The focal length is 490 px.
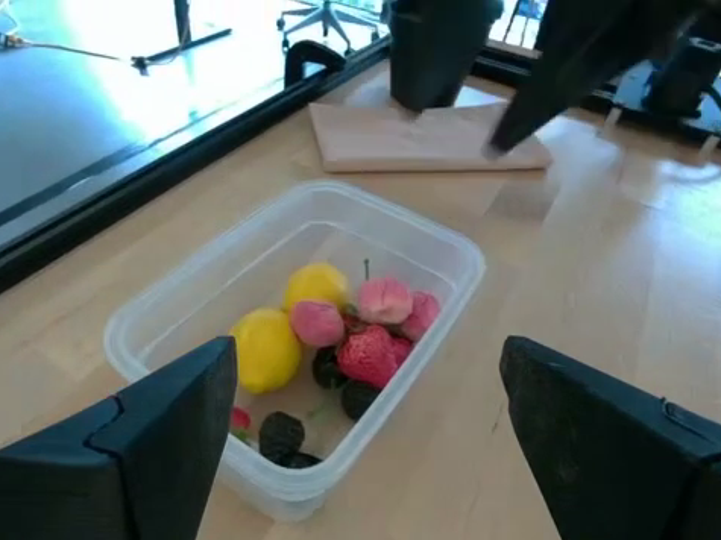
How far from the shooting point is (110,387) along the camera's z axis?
10.56 inches

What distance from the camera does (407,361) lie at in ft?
0.707

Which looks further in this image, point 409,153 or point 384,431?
point 409,153

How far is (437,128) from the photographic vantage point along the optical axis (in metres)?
0.536

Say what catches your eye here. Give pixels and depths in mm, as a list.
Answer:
- floor (55, 90): 2116 mm
- tupperware (131, 348): 209 mm

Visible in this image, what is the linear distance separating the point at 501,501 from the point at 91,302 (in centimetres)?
27.4

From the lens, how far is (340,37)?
9.319ft

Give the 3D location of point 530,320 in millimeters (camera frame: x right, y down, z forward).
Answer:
(120, 36, 360)

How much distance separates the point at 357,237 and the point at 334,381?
0.292 feet

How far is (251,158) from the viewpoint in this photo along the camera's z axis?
46.4 centimetres

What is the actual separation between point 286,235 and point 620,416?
9.21 inches

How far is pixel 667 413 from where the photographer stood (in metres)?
0.073

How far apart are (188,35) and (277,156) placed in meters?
2.649

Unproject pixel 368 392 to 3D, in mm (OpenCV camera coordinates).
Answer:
(3, 68, 272)

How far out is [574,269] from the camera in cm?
41.0

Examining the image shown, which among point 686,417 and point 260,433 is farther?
point 260,433

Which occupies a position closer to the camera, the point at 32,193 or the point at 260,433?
the point at 260,433

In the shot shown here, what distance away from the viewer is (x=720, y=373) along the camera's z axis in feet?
1.147
